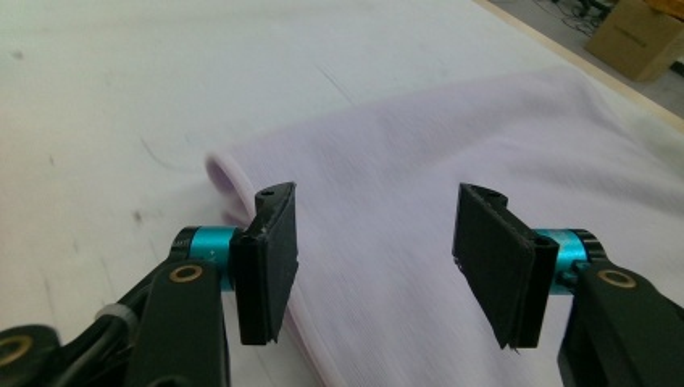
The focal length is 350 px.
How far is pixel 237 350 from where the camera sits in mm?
140

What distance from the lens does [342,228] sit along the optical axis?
190mm

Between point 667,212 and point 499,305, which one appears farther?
point 667,212

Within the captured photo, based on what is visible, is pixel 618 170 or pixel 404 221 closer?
pixel 404 221

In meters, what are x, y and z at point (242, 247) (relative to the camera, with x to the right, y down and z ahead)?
(-0.021, 0.011, 0.073)

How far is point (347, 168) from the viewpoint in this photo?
219 mm

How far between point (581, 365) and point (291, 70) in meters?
0.264

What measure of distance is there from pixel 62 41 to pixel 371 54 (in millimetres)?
238

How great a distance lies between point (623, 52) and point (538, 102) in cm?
261.1

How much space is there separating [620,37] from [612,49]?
72 millimetres

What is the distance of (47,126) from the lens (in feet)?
0.625

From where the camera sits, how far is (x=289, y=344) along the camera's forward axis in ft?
0.479

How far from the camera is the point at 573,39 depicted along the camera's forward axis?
7.855 ft

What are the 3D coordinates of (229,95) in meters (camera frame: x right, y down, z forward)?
(-0.078, -0.067, 0.241)

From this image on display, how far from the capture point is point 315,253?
0.176m

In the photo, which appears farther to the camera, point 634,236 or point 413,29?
point 413,29

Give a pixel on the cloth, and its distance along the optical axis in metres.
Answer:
(420,152), 0.246 metres

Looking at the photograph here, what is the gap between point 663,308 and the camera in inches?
2.29
